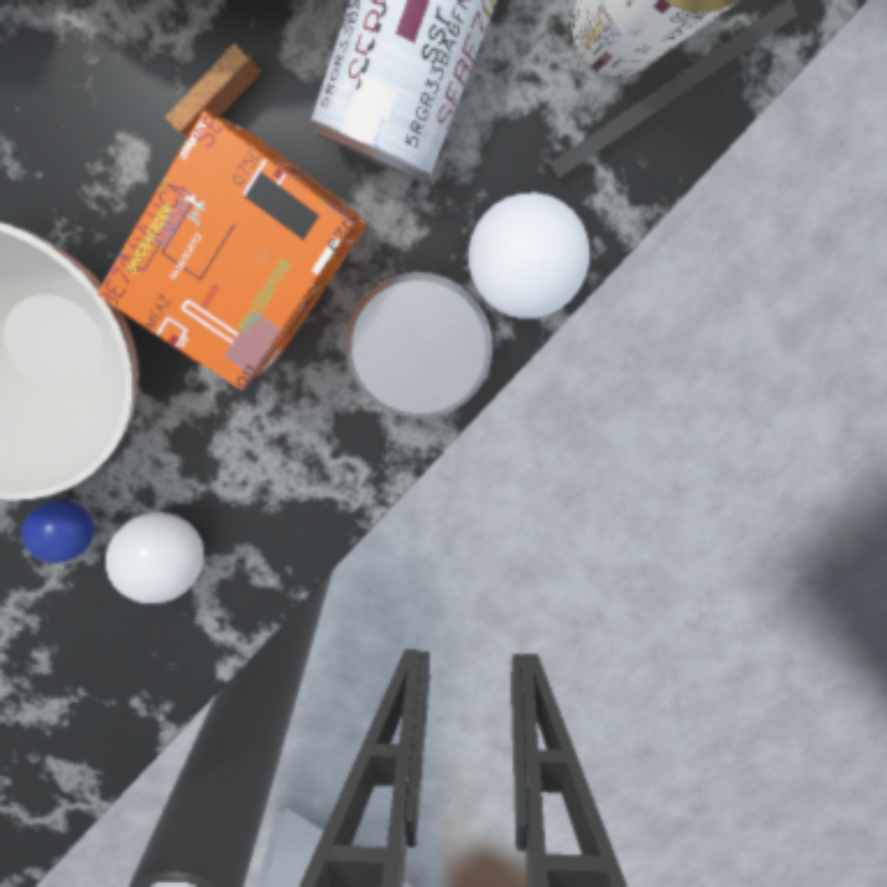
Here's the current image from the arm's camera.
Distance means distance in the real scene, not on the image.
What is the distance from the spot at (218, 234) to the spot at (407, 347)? 0.118 m
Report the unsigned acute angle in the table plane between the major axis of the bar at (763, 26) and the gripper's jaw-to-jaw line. 34°
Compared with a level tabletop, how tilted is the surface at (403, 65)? 8°
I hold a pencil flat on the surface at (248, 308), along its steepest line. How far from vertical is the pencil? 90°
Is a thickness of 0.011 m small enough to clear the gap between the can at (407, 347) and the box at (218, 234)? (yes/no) yes
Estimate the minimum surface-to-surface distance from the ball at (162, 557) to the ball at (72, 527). 0.016 m
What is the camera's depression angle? 72°
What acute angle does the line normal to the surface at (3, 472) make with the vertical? 69°
